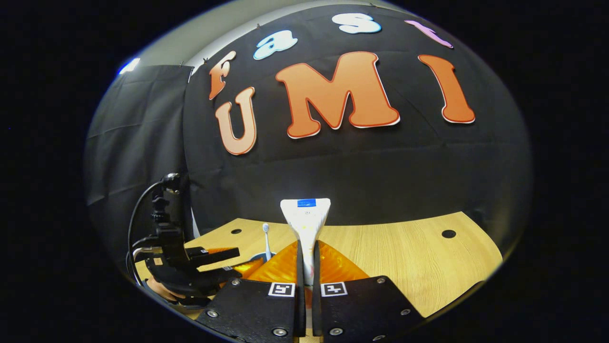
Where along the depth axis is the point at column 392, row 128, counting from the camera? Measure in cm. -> 36.5cm
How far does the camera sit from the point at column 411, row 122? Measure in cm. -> 33.6cm
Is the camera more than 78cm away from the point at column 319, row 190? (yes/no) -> no
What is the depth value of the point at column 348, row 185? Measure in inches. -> 18.8in
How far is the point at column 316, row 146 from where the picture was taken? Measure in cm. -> 47.4cm
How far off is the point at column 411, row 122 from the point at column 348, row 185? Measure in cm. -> 30.2cm
